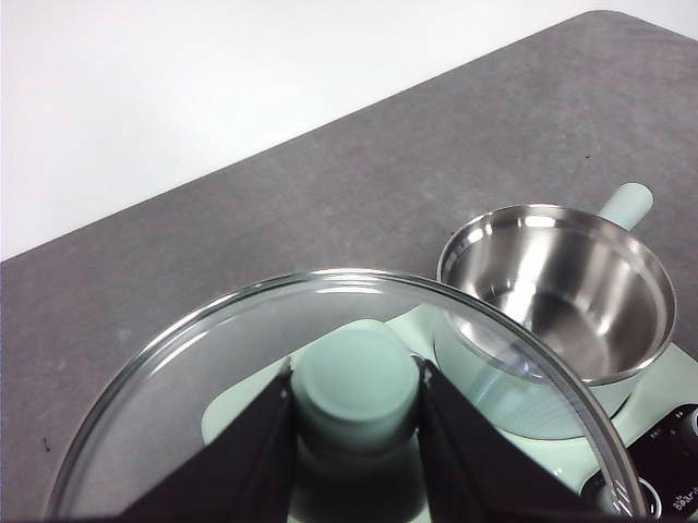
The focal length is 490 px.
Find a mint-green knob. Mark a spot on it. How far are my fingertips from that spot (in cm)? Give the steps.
Where the fingertips would meet: at (361, 380), depth: about 12.3 cm
Mint-green knob: at (354, 380), depth: about 10.3 cm
Ahead = object depth - fingertip depth = 10.3 - 12.3 = -2.0 cm
Right of the fingertips: about -0.1 cm
Down from the fingertips: about -0.5 cm
Total distance = sqrt(ahead^2 + right^2 + down^2) = sqrt((-2.0)^2 + (-0.1)^2 + (-0.5)^2) = 2.1 cm
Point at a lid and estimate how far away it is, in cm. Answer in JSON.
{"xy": [146, 425], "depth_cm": 15.5}
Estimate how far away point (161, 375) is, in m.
0.16
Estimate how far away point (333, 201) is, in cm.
63.0
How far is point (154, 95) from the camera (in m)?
0.58
